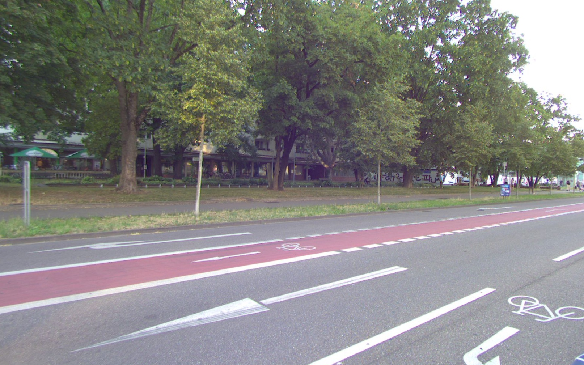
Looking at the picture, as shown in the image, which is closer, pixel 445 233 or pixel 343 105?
pixel 445 233

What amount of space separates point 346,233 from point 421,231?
7.39 ft

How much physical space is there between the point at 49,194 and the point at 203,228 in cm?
870

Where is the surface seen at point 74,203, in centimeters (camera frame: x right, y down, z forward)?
(-836, 76, 1401)

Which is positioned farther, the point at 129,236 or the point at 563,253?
the point at 129,236

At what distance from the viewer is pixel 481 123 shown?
1005 inches

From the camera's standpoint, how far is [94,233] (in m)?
9.26

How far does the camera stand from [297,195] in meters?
21.7

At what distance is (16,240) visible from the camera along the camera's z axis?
27.1 ft

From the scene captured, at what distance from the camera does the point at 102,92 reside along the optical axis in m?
22.7

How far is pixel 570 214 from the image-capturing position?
16.3m

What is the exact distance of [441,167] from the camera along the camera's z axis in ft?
108

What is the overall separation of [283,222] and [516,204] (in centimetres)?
1870

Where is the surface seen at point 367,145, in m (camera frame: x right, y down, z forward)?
(3.85, -1.79, 18.14)

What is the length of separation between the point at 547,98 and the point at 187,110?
6262cm

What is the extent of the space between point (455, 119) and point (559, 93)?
1493 inches

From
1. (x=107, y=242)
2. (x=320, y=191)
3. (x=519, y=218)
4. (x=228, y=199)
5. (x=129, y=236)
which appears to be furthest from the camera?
(x=320, y=191)

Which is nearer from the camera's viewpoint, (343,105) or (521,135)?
(343,105)

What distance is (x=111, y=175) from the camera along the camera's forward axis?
3258cm

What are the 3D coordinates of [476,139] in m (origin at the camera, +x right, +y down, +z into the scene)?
(13.15, -2.92, 25.30)

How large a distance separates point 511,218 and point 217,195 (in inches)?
542

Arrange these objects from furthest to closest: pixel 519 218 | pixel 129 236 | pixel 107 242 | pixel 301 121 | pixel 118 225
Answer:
pixel 301 121, pixel 519 218, pixel 118 225, pixel 129 236, pixel 107 242

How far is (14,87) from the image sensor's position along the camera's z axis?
11665 millimetres
